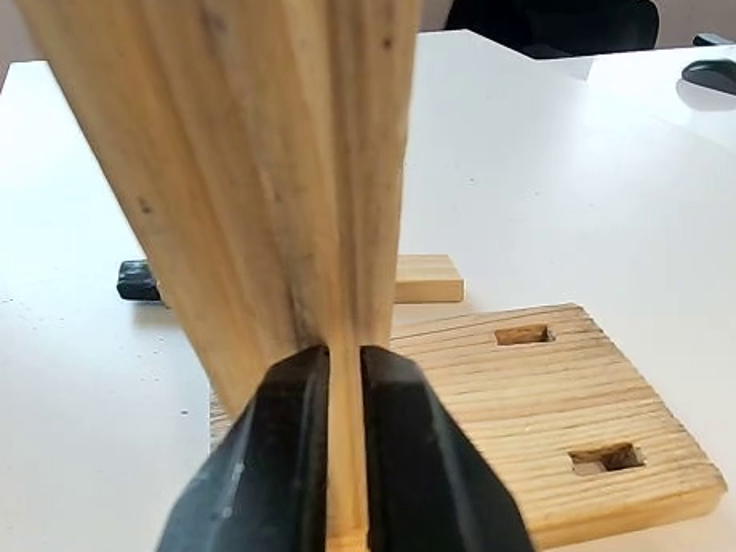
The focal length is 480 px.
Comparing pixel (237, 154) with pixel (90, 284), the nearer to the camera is pixel (237, 154).
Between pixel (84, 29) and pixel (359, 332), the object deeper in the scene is pixel (359, 332).
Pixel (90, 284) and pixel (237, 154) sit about 32.9 cm from each other.
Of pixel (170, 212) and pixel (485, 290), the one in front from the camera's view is pixel (170, 212).
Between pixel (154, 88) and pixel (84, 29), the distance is 1.0 cm.
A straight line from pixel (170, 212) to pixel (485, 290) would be 29.4 cm long.
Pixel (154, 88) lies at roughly 7.4 cm from the camera.
